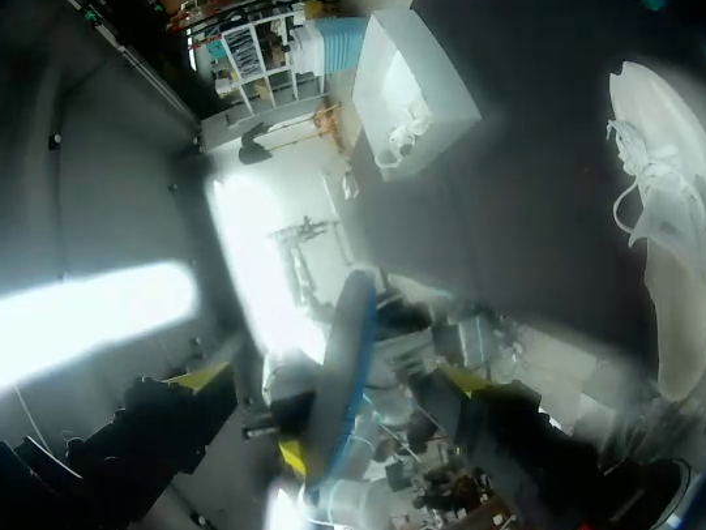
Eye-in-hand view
Q1. How far into the scene is the white box at (429, 64), counting from the camera?
A1. 1.2 ft from the camera.

Q2. Who's farther from the camera here, the spot at pixel (276, 171) or the spot at pixel (118, 362)?
A2. The spot at pixel (276, 171) is further away.

Q3. distance camera the spot at pixel (188, 105)
A3. About 12.4 ft from the camera.

Q4. How distant is the spot at pixel (282, 467) from the white box at (429, 64)?
A4. Best guess: 17.7 ft.

Q5. Camera-to-spot at pixel (131, 157) range?
A5. Looks like 8.6 ft.

Q6. Say the depth of the spot at pixel (474, 259).
A6. Close to 2.0 ft.

Q7. Estimate the distance that separates the spot at pixel (276, 171) and the spot at pixel (188, 105).
A7. Roughly 7.3 ft.

Q8. Depth to the spot at pixel (282, 467), please.
A8. The camera is 12.4 ft from the spot at pixel (282, 467).

